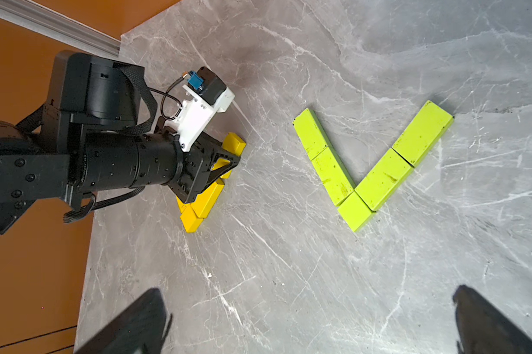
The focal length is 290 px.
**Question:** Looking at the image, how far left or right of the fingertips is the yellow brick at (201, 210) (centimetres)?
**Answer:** About 17 cm to the left.

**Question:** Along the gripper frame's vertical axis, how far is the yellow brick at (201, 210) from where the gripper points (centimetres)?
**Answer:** It's 21 cm down.

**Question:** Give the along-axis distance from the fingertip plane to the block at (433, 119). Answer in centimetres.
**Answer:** Something like 21 cm.

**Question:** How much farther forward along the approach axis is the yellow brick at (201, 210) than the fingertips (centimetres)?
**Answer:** Approx. 30 cm.

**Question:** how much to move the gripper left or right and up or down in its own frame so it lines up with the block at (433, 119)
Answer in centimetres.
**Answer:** The gripper should go 12 cm to the right and 3 cm down.

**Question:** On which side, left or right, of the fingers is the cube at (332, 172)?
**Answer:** Right.

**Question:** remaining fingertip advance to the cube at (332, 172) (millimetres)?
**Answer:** Close to 233 mm.

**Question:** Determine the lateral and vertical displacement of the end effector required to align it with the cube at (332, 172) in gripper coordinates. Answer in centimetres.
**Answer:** To center the cube at (332, 172) on the tool axis, the gripper moves 2 cm to the right and 10 cm down.

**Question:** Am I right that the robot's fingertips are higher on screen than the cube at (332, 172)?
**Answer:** No.

